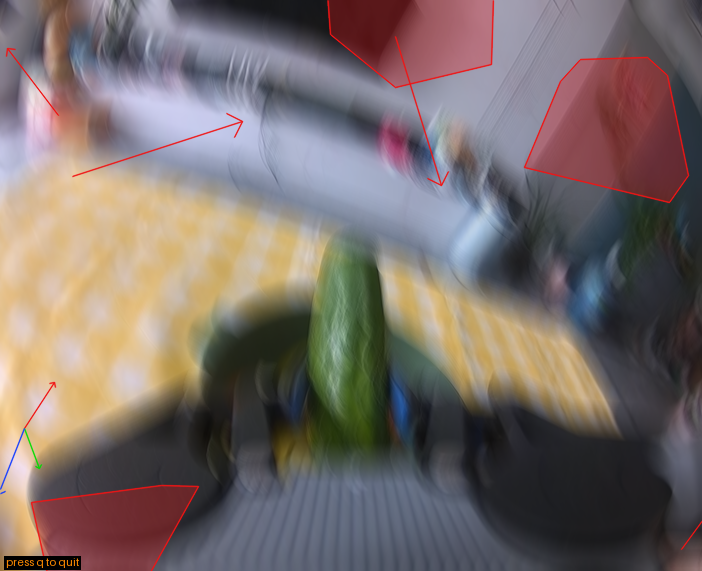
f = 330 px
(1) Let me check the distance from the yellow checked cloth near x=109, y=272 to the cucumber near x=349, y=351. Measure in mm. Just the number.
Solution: 289
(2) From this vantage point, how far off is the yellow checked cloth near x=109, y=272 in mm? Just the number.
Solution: 271
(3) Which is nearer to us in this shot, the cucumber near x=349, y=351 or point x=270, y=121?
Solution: cucumber near x=349, y=351
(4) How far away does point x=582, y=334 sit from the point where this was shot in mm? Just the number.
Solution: 2015
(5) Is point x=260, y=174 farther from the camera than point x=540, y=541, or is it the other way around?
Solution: point x=260, y=174
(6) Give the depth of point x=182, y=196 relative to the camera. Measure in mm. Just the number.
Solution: 421
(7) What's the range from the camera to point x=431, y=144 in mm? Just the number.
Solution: 1713
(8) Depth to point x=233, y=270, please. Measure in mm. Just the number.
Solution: 360
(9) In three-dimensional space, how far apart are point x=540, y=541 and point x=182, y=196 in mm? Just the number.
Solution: 511
